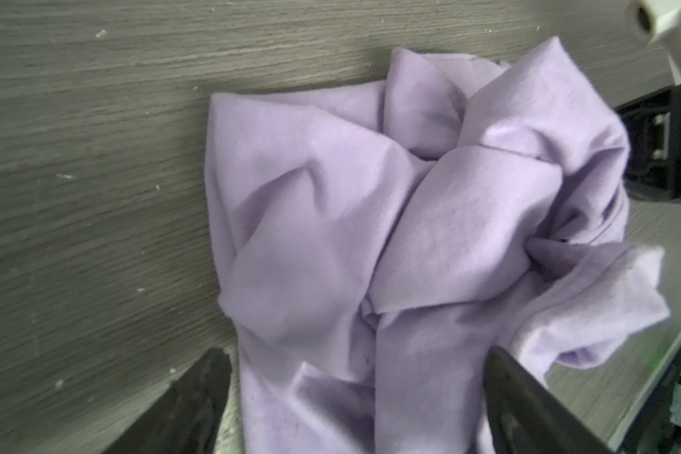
Is the cloth @ (402, 236) inside 11 cm of the manipulator's finger tips?
[A] No
[B] Yes
B
